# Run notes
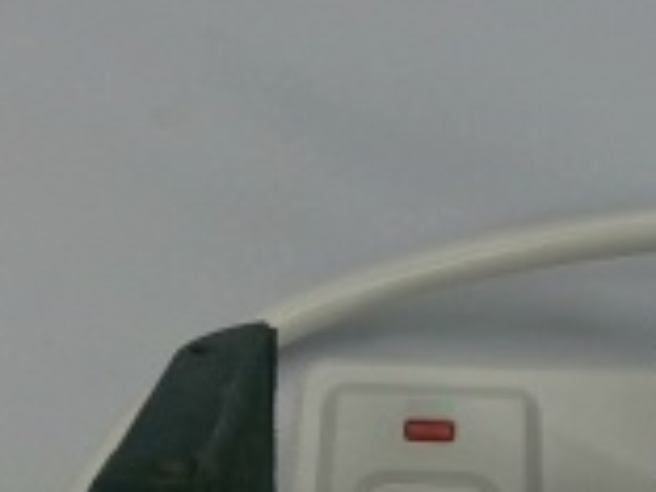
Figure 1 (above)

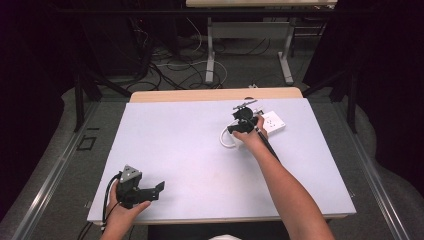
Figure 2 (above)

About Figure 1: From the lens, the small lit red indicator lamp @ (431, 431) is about 12 cm away.
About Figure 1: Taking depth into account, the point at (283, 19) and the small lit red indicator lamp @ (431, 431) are 10 cm apart.
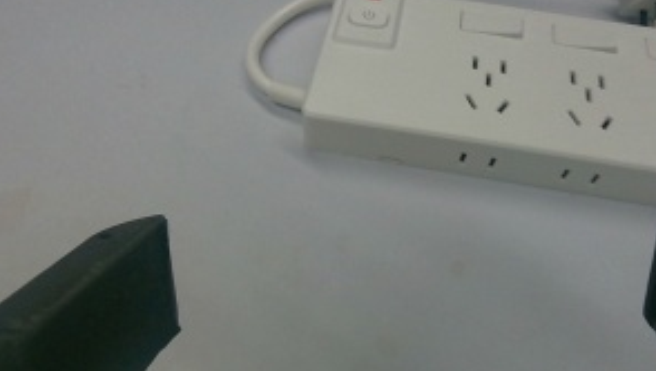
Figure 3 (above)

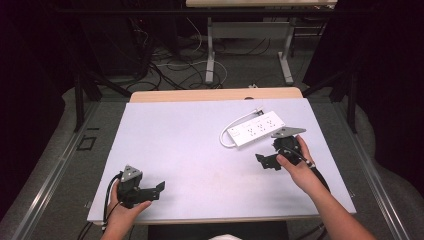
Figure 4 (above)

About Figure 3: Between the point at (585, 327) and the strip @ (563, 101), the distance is 9 cm.
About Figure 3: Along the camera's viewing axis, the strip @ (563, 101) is 20 cm out.
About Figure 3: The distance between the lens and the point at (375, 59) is 22 cm.
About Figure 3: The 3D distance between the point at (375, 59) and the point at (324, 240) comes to 8 cm.
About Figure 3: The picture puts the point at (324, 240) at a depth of 20 cm.
